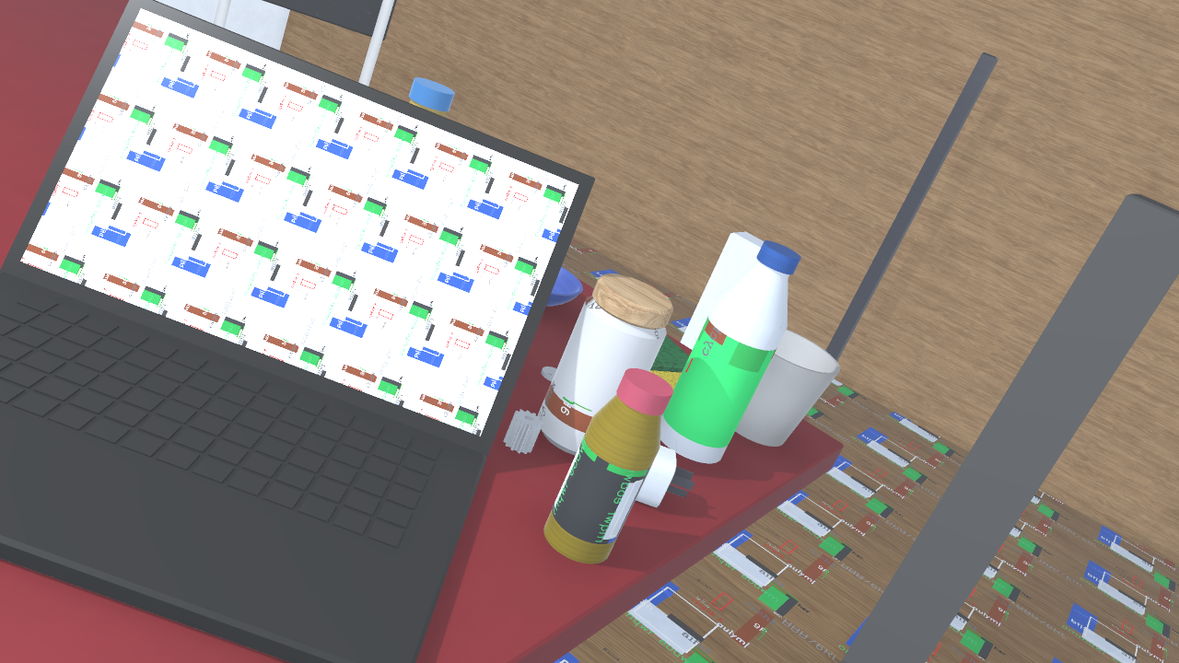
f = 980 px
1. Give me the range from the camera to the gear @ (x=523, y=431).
The depth is 0.67 meters.
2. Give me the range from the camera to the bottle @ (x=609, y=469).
The depth is 0.56 meters.
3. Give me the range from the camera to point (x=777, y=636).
The depth is 1.97 meters.
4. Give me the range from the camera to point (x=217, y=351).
The depth is 0.62 meters.
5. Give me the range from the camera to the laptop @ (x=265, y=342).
The depth is 0.62 meters.
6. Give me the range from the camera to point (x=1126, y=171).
The depth is 3.05 meters.
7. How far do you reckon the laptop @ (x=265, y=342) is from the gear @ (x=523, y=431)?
I get 0.18 meters.
